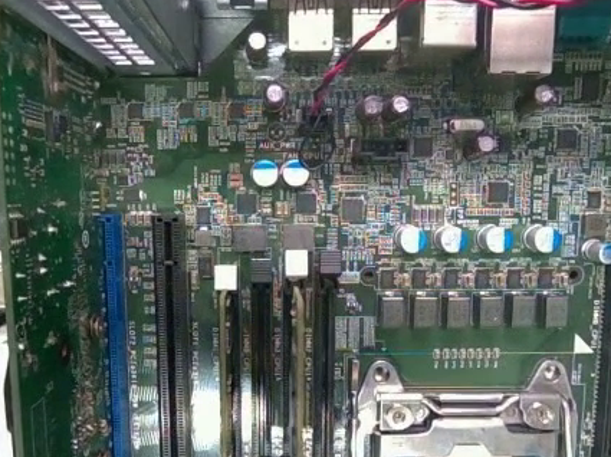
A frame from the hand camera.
Tell me the distance between the camera and the motherboard near column 410, row 181. Tell me briefly.
Answer: About 18.4 cm from the camera.
What's nearer the camera in this picture, the point at column 171, row 335 or the point at column 36, row 137? Use a full sentence.
Answer: The point at column 36, row 137 is closer to the camera.
Distance of the processor socket near column 462, row 434 from the lens? Tell me briefly.
Answer: Close to 18.5 cm.
